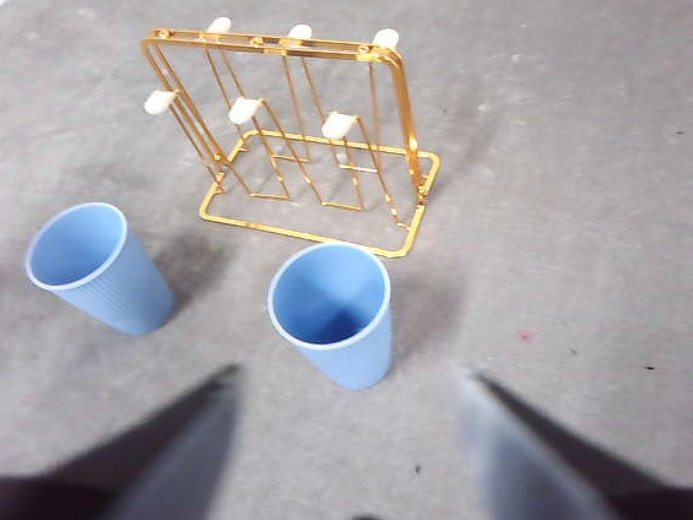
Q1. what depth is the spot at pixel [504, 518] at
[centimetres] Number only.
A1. 10.2

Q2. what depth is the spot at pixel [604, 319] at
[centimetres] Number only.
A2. 42.6

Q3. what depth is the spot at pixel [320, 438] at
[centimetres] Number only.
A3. 42.3

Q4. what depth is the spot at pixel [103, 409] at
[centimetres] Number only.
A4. 47.5

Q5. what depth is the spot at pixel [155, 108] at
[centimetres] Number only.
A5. 45.6

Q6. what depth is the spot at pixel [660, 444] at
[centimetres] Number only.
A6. 37.0

